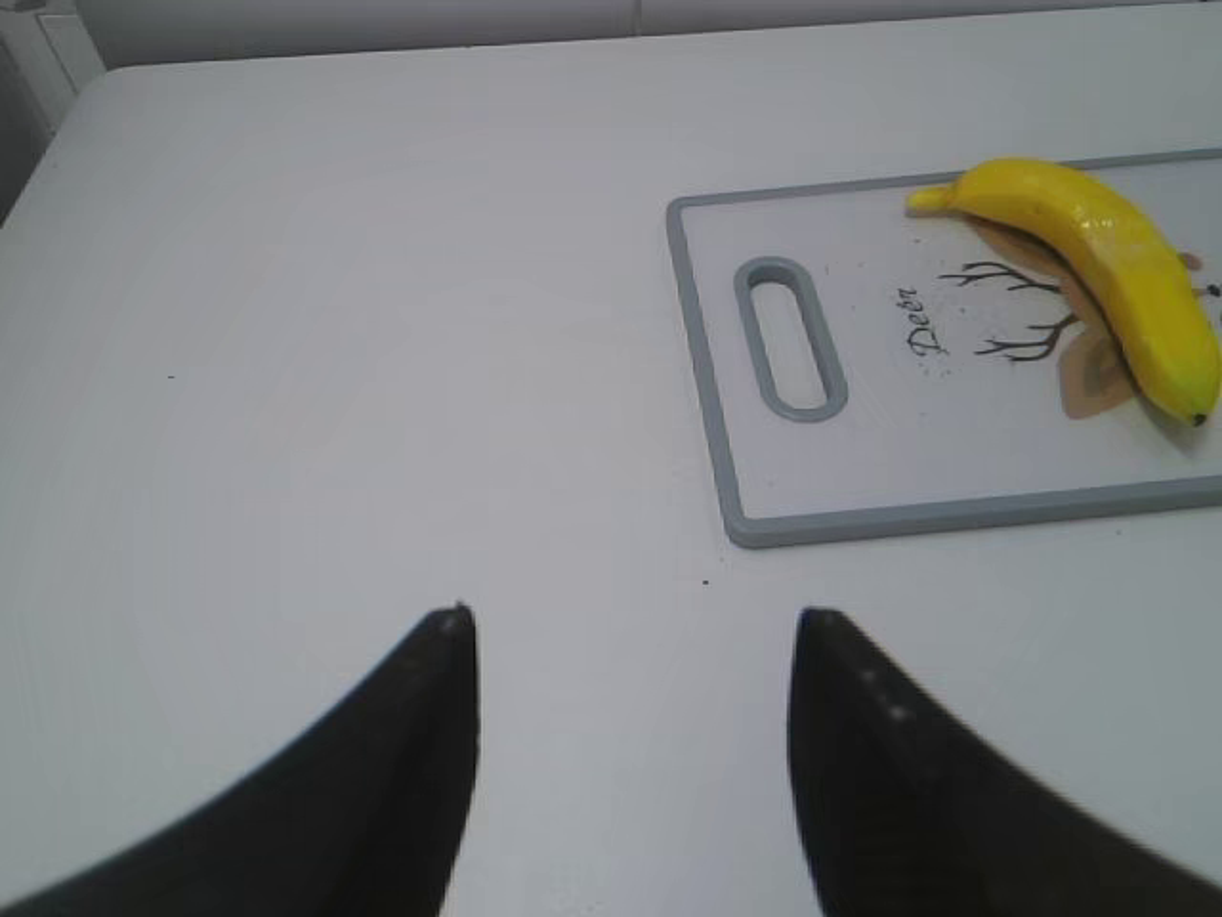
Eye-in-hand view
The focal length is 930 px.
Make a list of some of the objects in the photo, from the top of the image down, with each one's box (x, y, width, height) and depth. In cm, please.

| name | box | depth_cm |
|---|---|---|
| white cutting board | [668, 151, 554, 395] | 42.4 |
| yellow banana | [907, 159, 315, 267] | 40.6 |

